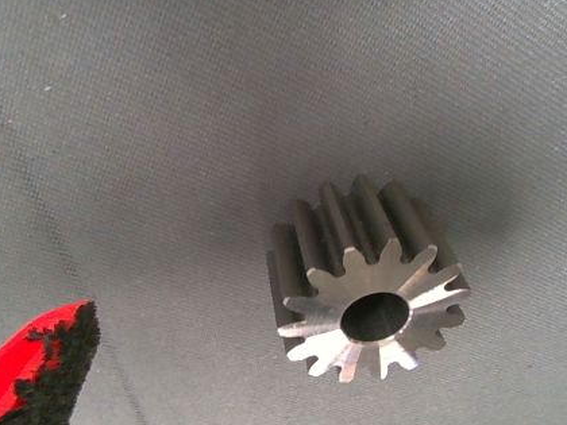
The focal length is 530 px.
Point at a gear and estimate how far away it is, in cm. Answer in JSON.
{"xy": [369, 281], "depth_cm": 10.6}
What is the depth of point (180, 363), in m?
0.151
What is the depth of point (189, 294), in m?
0.136
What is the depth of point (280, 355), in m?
0.155
